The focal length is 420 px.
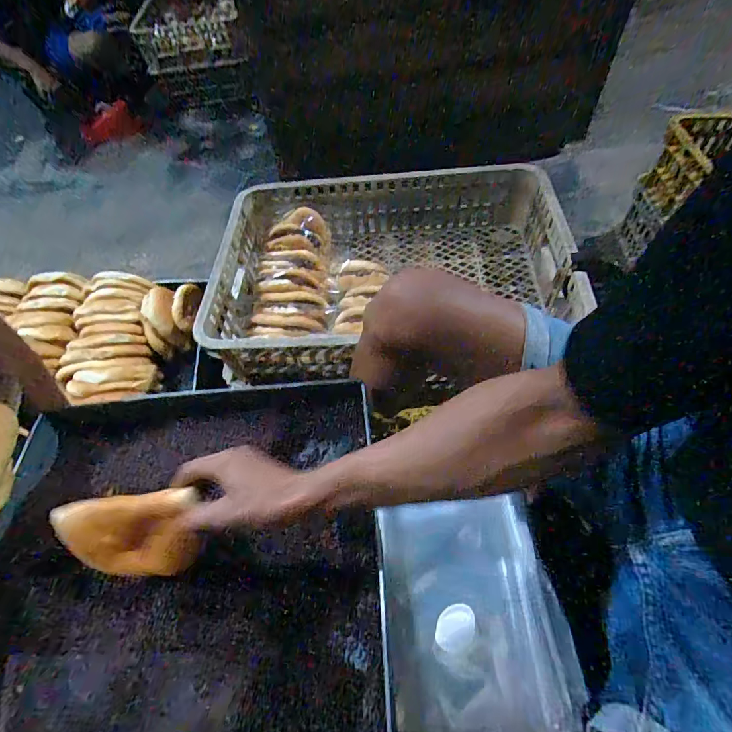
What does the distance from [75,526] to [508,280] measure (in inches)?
29.27

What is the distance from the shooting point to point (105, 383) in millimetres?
826

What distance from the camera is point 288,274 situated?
78.8 cm

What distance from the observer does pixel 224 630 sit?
0.40 metres

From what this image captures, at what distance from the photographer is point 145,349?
2.902 feet

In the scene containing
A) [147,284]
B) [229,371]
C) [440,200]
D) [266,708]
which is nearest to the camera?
[266,708]

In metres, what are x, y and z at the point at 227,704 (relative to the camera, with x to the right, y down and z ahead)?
(-0.123, 0.301, 0.370)

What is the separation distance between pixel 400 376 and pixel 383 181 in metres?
0.39

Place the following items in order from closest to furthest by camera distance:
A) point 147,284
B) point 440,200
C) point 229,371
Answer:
point 229,371, point 440,200, point 147,284

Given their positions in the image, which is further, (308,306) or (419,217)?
(419,217)

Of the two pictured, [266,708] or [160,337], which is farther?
[160,337]

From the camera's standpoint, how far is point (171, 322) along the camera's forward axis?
92.8cm

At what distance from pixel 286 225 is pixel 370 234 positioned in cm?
18.4

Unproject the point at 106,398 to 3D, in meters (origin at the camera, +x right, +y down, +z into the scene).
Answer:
(-0.509, 0.064, 0.816)

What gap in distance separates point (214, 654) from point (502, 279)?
0.72 metres

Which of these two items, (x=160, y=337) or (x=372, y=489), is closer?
(x=372, y=489)

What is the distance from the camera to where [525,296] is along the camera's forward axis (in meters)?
0.79

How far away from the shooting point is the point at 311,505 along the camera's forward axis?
356 mm

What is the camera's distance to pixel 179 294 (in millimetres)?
948

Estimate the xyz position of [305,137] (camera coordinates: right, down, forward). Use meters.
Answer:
(-0.112, -0.424, 0.771)

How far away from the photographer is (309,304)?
75.2 cm

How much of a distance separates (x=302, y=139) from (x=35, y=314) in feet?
2.32

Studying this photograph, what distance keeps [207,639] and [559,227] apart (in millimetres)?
759
